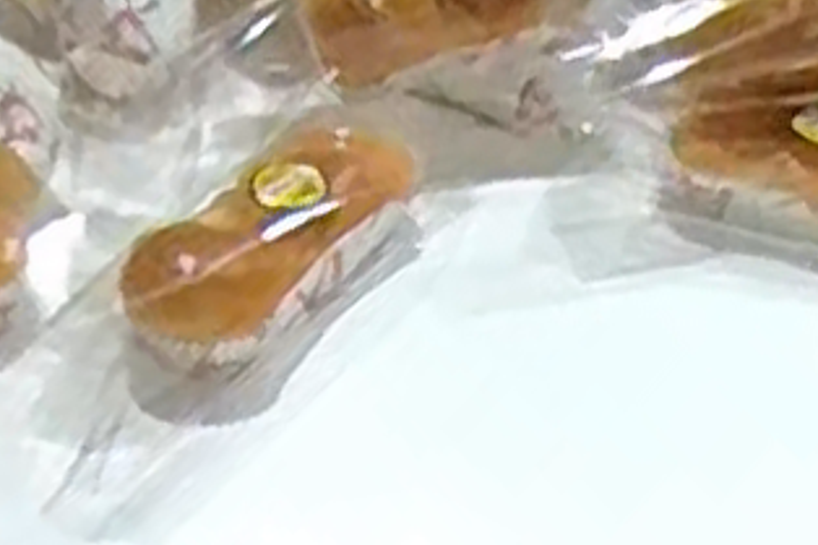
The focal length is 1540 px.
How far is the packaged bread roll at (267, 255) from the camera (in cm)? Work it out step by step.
Opposite edges: (398, 140), (139, 405)
True span ≈ 15.2 cm
Apparent span = √((398 − 139)² + (405 − 140)²) = 371 px
Depth = focal length × true span / apparent span = 1540 × 15.2 / 371 = 63.1 cm
